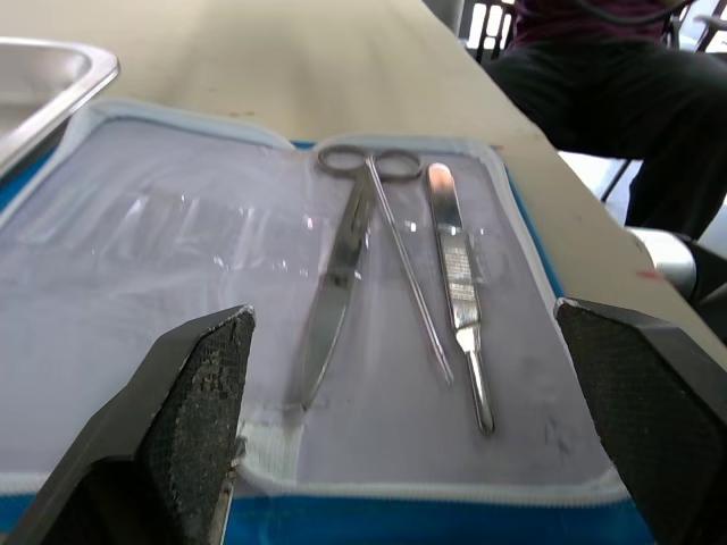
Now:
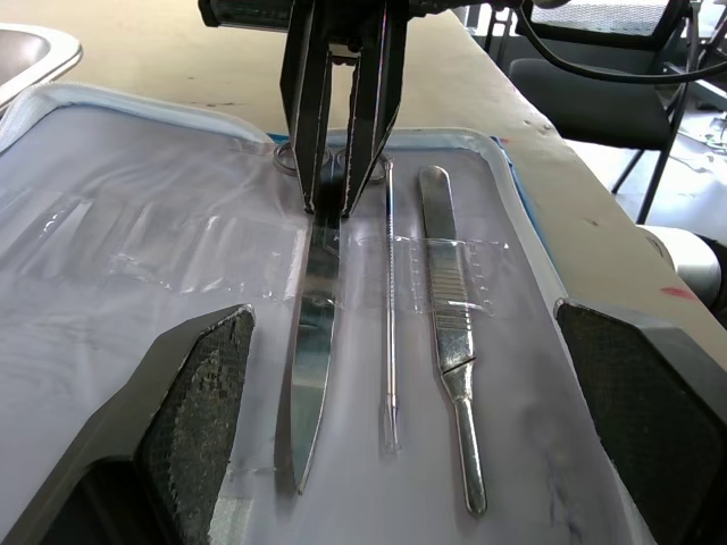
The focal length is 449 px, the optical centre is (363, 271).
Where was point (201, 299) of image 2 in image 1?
[249, 274]
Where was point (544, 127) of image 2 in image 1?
[536, 136]
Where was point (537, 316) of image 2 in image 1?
[530, 291]
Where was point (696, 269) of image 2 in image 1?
[674, 266]
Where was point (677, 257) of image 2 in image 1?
[656, 255]
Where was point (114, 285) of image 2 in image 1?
[175, 264]
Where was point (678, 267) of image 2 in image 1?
[657, 264]
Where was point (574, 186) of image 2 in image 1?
[561, 186]
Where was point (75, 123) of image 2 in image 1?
[121, 129]
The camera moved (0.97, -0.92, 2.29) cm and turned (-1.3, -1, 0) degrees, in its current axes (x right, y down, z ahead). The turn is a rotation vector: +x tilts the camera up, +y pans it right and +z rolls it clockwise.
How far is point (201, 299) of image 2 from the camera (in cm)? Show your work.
Match in image 1: (249, 274)
Lens distortion: small
With the camera's turn undone = (249, 274) rotated by (1.3, 1, 0) degrees = (257, 264)
Shift in x = 257 − 201 = 56 px
Pixels from centre = 257 − 363 = -106 px
Depth = (focal length × move right − pixels from centre × move ahead) / shift = (449 × 0.97 − (-106) × 2.29) / 56 = (435.53 − (-242.74)) / 56 = 678.27 / 56 = 12.1 cm
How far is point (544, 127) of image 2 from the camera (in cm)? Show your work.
Match in image 1: (536, 136)
Lens distortion: small
With the camera's turn undone = (536, 136) rotated by (1.3, 1, 0) degrees = (546, 124)
Shift in y = 124 − 127 = -3 px, too small to triangulate
Depth ≈ 21.1 cm
